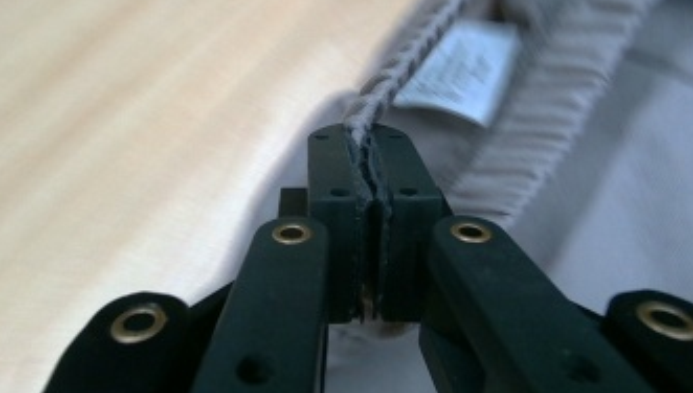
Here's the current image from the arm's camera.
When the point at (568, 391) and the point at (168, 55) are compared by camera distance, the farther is the point at (168, 55).
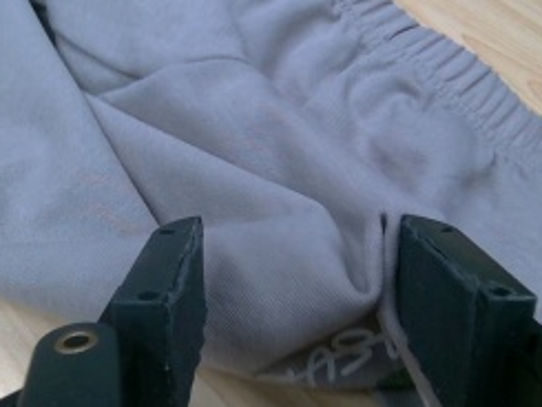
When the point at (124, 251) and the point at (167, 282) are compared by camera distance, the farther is the point at (124, 251).
